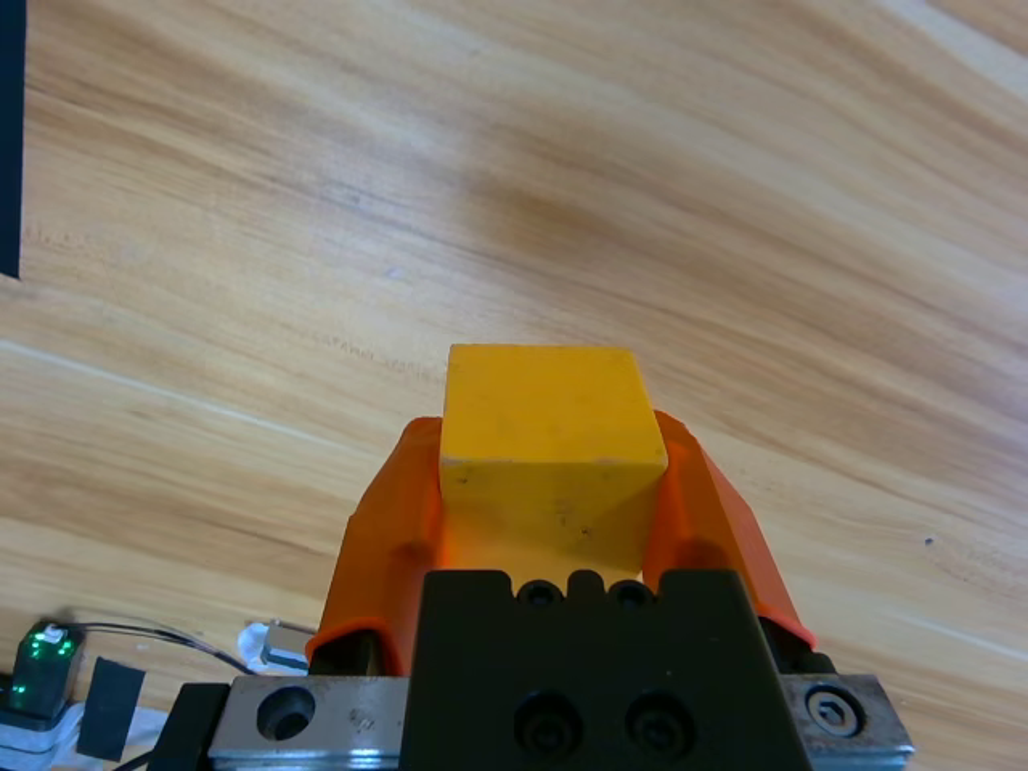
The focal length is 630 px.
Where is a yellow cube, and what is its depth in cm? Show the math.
Position in the image: (554, 458)
Opposite edges: (440, 465), (665, 465)
Size in pixels = 665 − 440 = 225 px
Physical size ≈ 4.0 cm
Distance from the camera = focal length × physical size ÷ size in pixels = 630 × 4.0 ÷ 225 = 11.2 cm
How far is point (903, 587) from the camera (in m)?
0.313
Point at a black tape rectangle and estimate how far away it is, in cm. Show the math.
Position in the image: (116, 686)
Opposite edges: (86, 704), (133, 717)
Size in pixels = √((133 − 86)² + (717 − 704)²) = 49 px
Physical size ≈ 2.5 cm
Distance from the camera = focal length × physical size ÷ size in pixels = 630 × 2.5 ÷ 49 = 32.1 cm
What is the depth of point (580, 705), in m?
0.064
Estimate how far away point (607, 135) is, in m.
0.207
